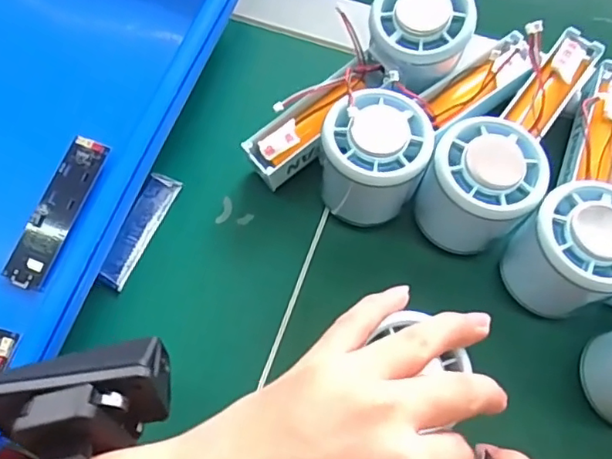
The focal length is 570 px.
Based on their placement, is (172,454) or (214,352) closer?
(172,454)

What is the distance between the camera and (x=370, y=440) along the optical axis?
0.188 m

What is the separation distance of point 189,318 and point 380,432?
167 mm

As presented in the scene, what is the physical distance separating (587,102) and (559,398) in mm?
169

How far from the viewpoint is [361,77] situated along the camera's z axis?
337 mm

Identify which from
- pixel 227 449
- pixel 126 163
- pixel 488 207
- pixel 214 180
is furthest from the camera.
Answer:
pixel 214 180

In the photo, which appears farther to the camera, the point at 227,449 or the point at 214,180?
the point at 214,180

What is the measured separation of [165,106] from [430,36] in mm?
154

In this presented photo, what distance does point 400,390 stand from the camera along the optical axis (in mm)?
207

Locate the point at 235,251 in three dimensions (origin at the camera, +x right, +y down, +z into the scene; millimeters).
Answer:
(-42, 13, 343)

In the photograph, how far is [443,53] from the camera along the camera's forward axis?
1.054ft

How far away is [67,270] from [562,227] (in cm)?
25.2

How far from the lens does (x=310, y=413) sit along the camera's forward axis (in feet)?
0.653

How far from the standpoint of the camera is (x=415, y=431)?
0.655ft

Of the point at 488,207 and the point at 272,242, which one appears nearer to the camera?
the point at 488,207

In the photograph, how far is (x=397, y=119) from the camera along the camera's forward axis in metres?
0.303

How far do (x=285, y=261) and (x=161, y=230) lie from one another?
0.078 metres

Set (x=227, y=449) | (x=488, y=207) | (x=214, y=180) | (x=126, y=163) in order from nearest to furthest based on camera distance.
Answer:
1. (x=227, y=449)
2. (x=488, y=207)
3. (x=126, y=163)
4. (x=214, y=180)

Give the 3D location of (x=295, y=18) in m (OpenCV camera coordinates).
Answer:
(-0.007, -0.149, 0.410)

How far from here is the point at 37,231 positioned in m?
0.323

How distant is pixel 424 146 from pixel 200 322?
0.518 feet

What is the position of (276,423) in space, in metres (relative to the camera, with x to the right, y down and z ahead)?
(-0.010, 0.068, 0.199)

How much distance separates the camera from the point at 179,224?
348mm
